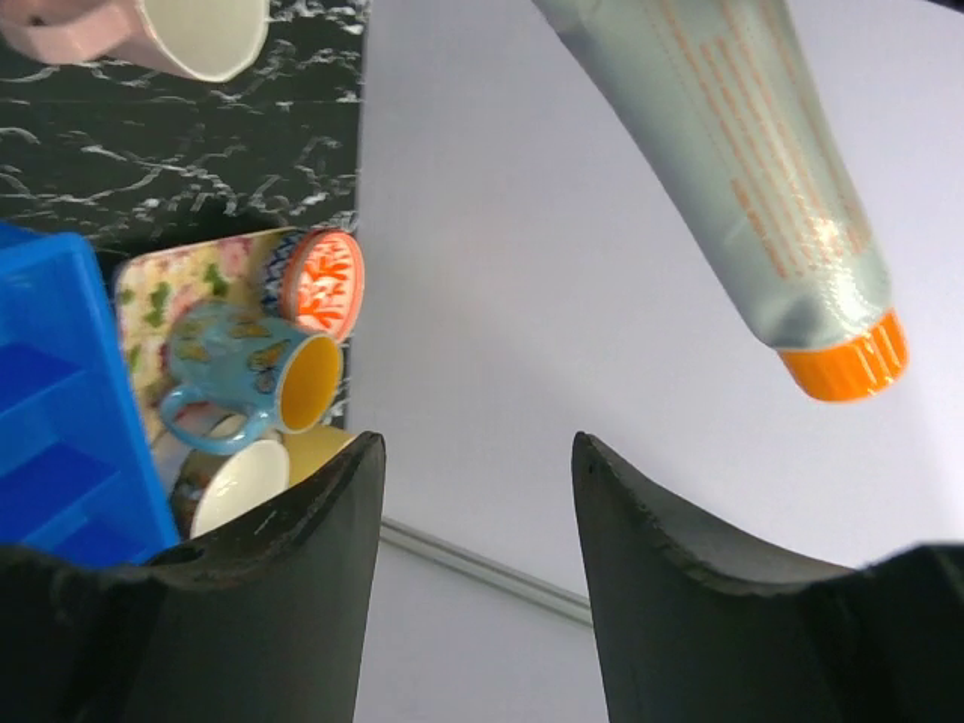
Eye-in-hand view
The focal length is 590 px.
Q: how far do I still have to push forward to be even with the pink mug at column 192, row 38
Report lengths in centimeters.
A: Along the tool axis, the pink mug at column 192, row 38 sits beyond the tool tip by 22.6 cm.
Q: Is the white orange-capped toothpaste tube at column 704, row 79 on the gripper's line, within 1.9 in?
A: no
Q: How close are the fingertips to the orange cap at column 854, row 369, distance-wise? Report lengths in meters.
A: From the end effector fingertips to the orange cap at column 854, row 369 it is 0.093 m.
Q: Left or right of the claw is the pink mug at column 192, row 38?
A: In this image, the pink mug at column 192, row 38 sits on the gripper's left.
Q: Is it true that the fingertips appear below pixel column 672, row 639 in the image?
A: No.
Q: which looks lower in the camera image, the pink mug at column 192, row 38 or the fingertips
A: The fingertips are lower in the camera image.
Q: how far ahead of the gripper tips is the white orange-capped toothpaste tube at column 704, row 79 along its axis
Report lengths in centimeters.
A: The white orange-capped toothpaste tube at column 704, row 79 lies ahead of the gripper tips, along the gripper axis, by 3.4 cm.
